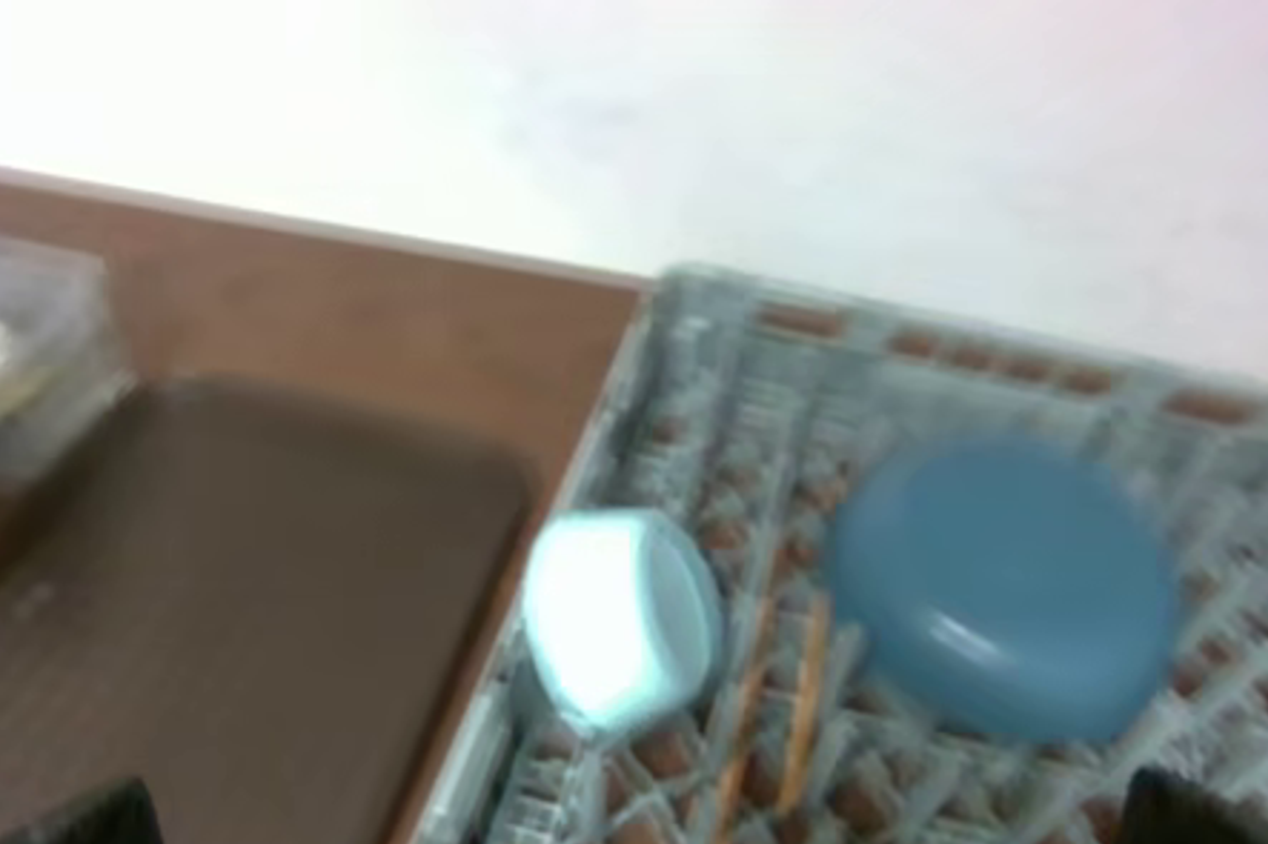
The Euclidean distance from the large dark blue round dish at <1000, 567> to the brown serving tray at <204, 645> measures 0.448 metres.
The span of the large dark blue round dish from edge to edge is 0.179 metres.
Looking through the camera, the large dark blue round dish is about 0.484 metres away.
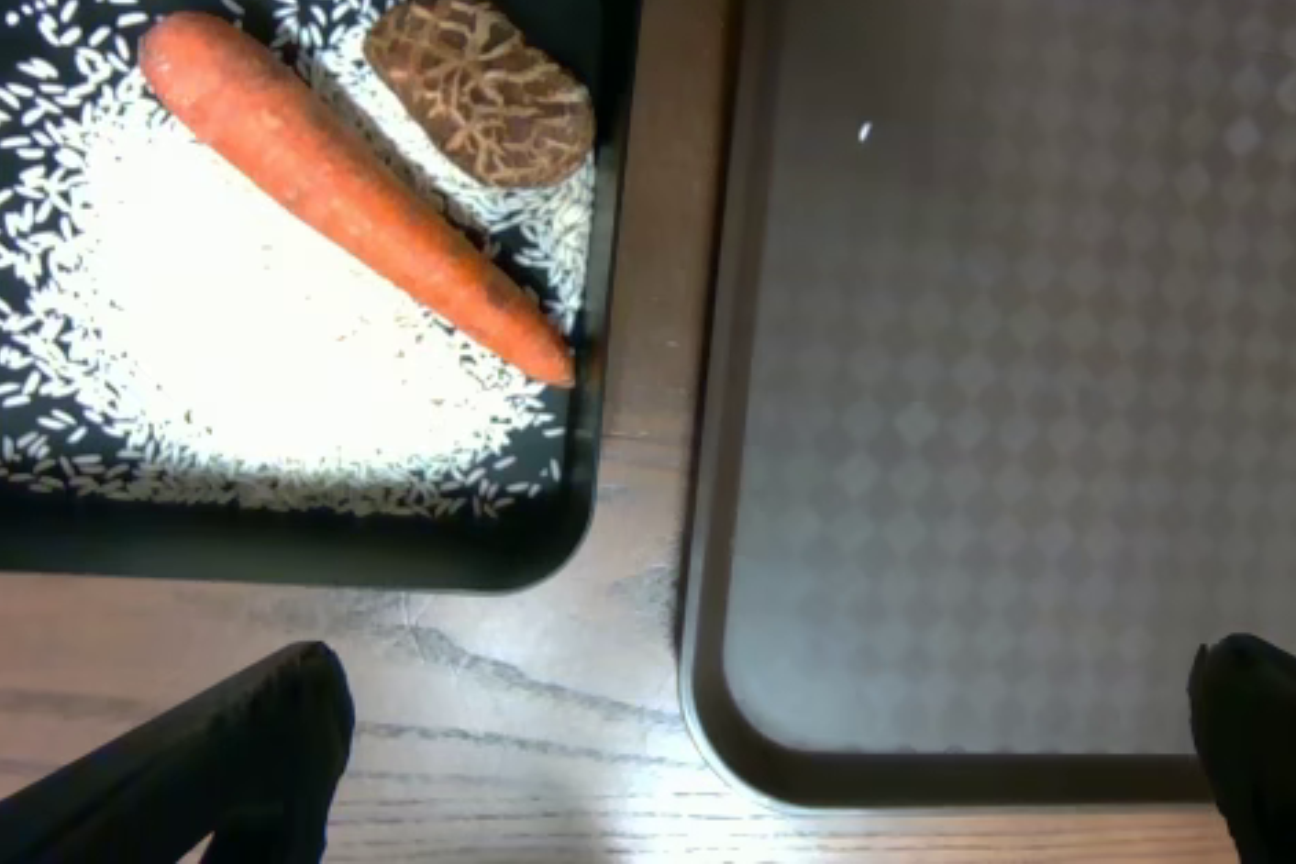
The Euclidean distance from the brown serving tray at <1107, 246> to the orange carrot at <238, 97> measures 0.258 metres.
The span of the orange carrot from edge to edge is 0.023 metres.
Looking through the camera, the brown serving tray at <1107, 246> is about 0.298 metres away.
